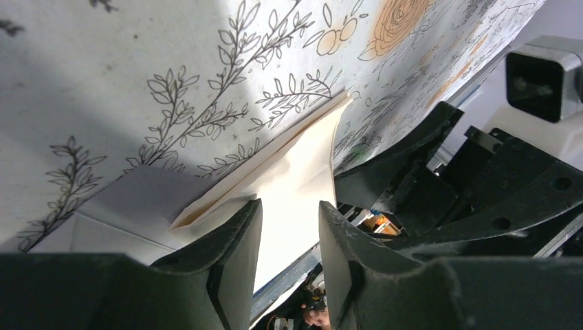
Prompt: Let me know the depth of point (x=207, y=123).
Response: Around 8.3 centimetres

Prompt: Which one is closer to the lens, point (x=527, y=204) or point (x=535, y=119), in this image?
Response: Point (x=527, y=204)

Prompt: Could you estimate how far point (x=59, y=185) is from the camera?
Response: Around 6.3 centimetres

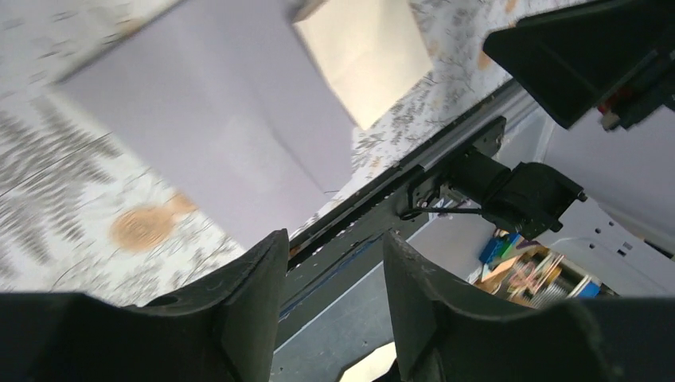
Prompt: Let me know the depth of point (x=420, y=63).
Response: Around 34.1 centimetres

Prompt: Which one is closer to the lens, point (x=204, y=214) or point (x=470, y=308), in this image?
Response: Point (x=470, y=308)

Prompt: Could you estimate how far point (x=577, y=209) is from the camera?
Response: Around 38.6 centimetres

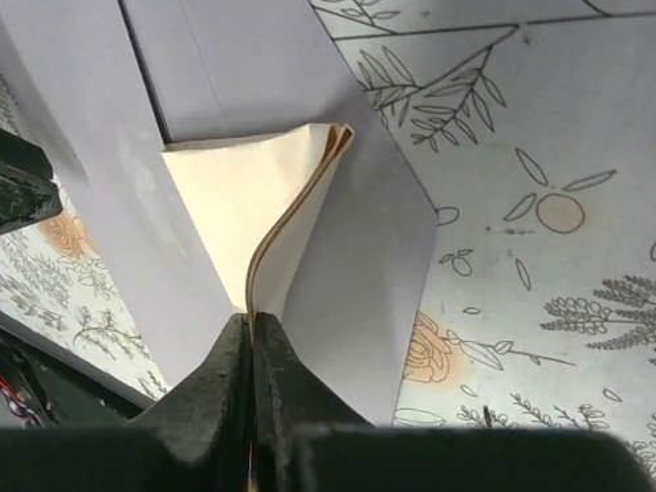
Prompt: Let me know the depth of point (x=223, y=295).
Response: Around 21.2 centimetres

Prompt: Which one is closer to the lens, point (x=214, y=123) or point (x=378, y=414), in this image?
Response: Point (x=214, y=123)

Prompt: Could you estimate how far point (x=487, y=112) is from the camera?
Response: Around 12.0 centimetres

